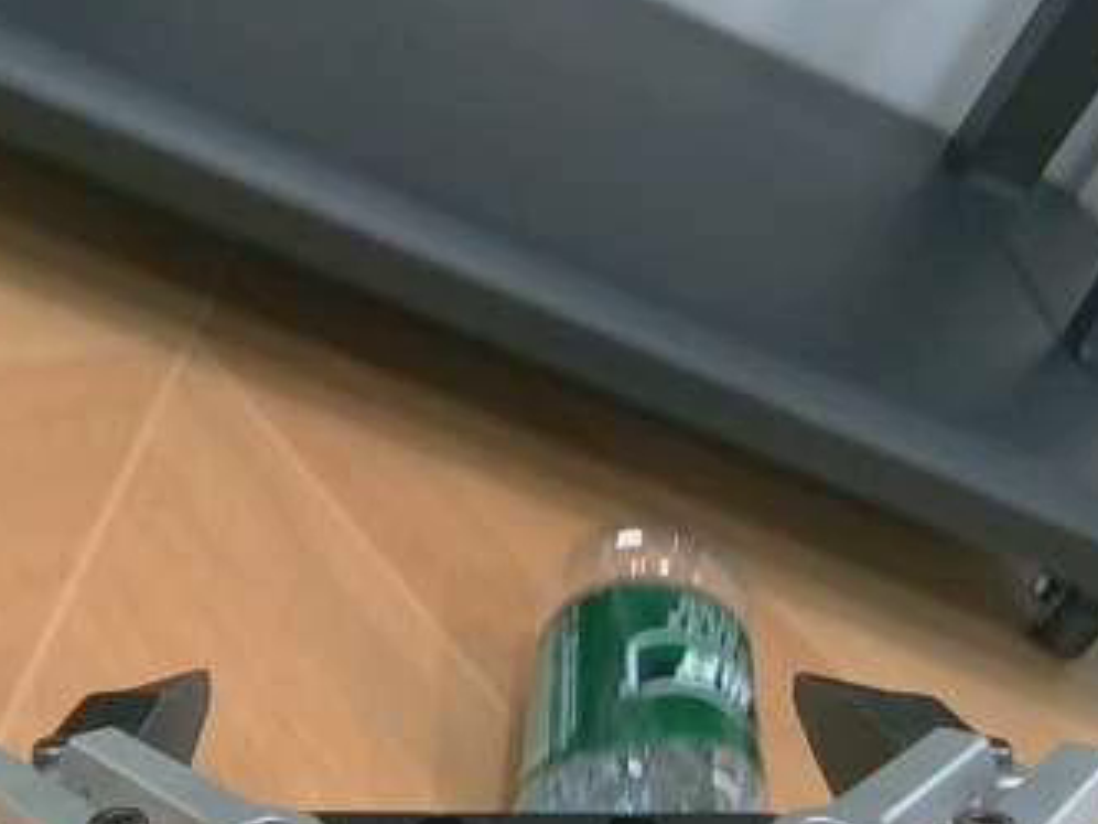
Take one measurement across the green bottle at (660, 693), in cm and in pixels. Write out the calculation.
Real size ≈ 5.6 cm
Opposite edges: (530, 693), (755, 693)
Apparent size = 755 − 530 = 225 px
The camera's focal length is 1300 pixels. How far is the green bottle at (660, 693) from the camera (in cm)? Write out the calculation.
Distance from the camera = focal length × real size / apparent size = 1300 × 5.6 / 225 = 32.4 cm
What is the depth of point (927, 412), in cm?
42.8
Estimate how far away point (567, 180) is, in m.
0.469
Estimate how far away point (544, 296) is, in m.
0.401
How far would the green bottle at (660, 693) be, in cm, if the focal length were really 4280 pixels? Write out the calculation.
Distance from the camera = focal length × real size / apparent size = 4280 × 5.6 / 225 = 106.5 cm
